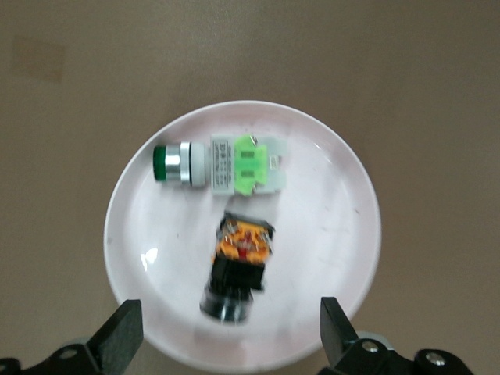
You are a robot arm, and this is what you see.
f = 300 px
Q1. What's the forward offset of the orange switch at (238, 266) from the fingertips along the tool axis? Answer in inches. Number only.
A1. 1.1

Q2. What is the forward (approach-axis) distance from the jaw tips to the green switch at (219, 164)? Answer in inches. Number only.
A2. 1.1

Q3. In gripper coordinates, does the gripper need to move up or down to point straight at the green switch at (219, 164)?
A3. up

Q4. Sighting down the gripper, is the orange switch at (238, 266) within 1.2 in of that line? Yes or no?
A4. yes

